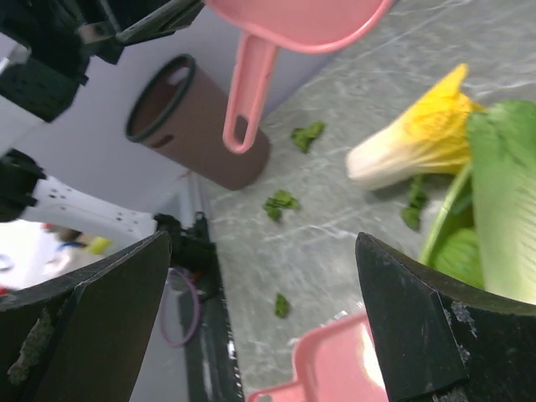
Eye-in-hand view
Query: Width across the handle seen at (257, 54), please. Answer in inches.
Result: approximately 0.8 inches
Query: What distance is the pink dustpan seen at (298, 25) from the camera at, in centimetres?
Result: approximately 16.4 centimetres
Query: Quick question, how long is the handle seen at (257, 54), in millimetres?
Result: approximately 75 millimetres
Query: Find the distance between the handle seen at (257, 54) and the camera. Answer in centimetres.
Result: approximately 18.5 centimetres
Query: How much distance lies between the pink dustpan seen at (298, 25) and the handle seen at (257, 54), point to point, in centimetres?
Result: approximately 3.1 centimetres
